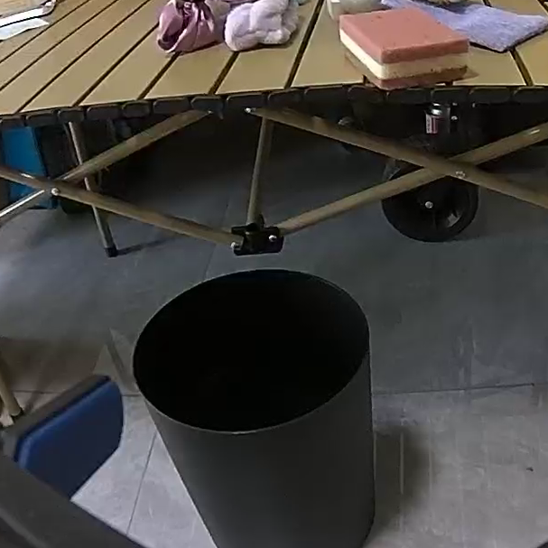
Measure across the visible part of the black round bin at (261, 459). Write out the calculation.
Real size ≈ 18.9 cm
Edge pixels: (155, 424), (372, 415)
Apparent size = √((372 - 155)² + (424 - 415)²) = 217 px
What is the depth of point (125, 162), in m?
1.17
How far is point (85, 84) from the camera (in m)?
0.56
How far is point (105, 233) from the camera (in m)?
1.20
